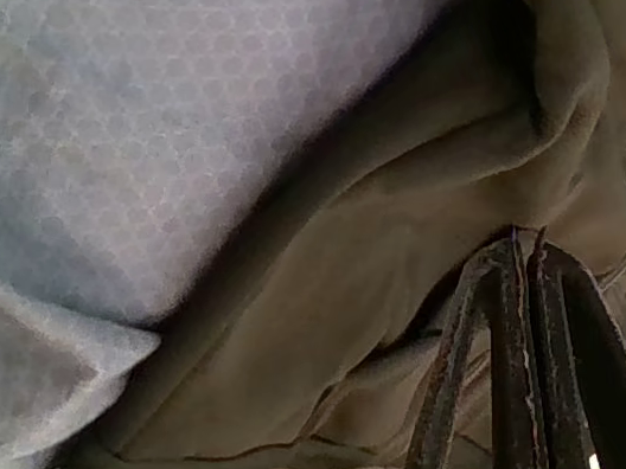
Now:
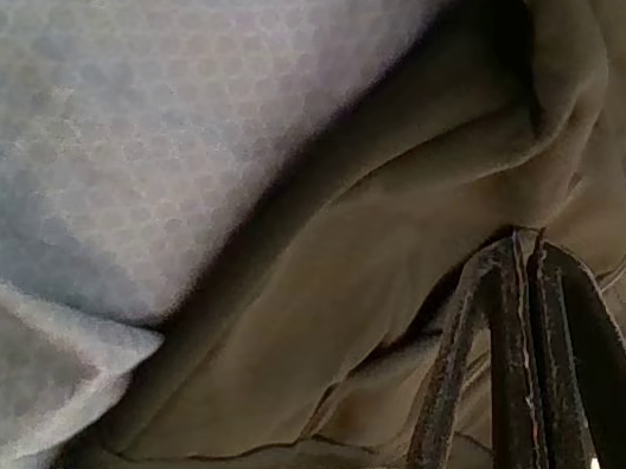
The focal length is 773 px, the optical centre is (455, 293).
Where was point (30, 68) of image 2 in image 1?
[27, 67]
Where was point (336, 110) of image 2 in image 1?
[335, 110]
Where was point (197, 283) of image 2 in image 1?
[195, 284]
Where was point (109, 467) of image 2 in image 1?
[106, 467]
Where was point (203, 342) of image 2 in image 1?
[201, 343]
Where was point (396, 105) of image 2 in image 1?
[396, 106]
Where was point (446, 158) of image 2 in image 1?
[446, 158]
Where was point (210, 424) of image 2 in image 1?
[208, 425]
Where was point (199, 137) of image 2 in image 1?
[198, 137]
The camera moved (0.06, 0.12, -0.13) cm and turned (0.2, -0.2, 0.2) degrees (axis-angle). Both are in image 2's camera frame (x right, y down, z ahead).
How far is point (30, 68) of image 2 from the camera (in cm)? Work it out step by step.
Match in image 1: (27, 67)
Lens distortion: small
With the camera's turn undone = (27, 67) rotated by (-0.2, 0.2, -0.2) degrees = (30, 72)
Disparity in y = 72 - 68 = 4 px, too small to triangulate
Estimated depth ≈ 17.5 cm
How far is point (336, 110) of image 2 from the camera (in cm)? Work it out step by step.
Match in image 1: (335, 110)
Lens distortion: small
With the camera's turn undone = (335, 110) rotated by (-0.2, 0.2, -0.2) degrees = (337, 113)
Disparity in y = 113 - 110 = 3 px, too small to triangulate
Estimated depth ≈ 24.1 cm
